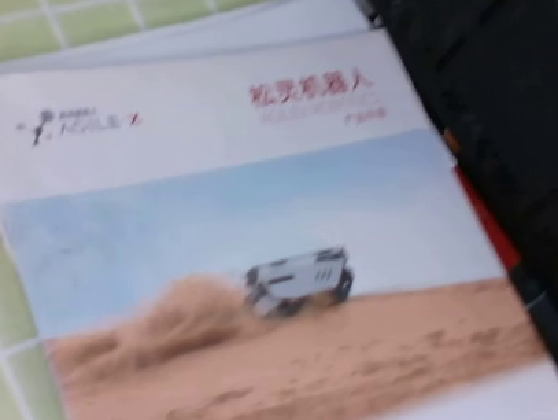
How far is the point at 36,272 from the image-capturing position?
1.042 feet

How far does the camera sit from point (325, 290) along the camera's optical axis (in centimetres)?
35.2

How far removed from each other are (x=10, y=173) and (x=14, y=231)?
26 mm

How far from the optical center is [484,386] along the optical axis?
0.357 m

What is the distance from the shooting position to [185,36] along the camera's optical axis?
1.293 ft

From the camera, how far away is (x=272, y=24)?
414 mm

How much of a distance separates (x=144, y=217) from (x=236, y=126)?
0.065m

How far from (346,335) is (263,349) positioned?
0.037 metres

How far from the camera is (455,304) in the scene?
36.9 centimetres

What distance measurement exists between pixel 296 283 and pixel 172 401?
75 mm

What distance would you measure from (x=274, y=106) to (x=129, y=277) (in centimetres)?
11.4

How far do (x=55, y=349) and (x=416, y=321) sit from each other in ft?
0.499

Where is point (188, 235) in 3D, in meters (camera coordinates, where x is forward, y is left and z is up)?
(0.344, 0.038, -0.011)

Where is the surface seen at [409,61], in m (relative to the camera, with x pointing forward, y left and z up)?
(0.421, -0.064, 0.074)

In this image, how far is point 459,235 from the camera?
15.21 inches

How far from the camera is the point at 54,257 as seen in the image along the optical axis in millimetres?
322

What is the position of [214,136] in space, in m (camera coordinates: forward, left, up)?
(0.372, 0.029, 0.033)

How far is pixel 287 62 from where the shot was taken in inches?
15.95
